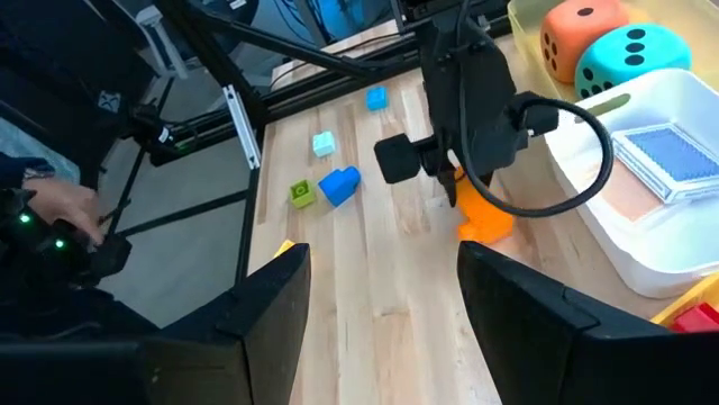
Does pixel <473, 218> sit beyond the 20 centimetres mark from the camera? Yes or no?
Yes.
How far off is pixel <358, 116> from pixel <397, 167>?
About 29.0 centimetres.
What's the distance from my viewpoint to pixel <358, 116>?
Its depth is about 63.5 centimetres.
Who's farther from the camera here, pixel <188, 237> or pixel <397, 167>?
Pixel <188, 237> sits farther back.
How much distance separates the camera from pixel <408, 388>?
Roughly 37.1 centimetres.
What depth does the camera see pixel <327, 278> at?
Estimated at 48.0 centimetres.
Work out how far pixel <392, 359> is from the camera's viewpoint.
The camera is 39.3 centimetres from pixel <392, 359>.
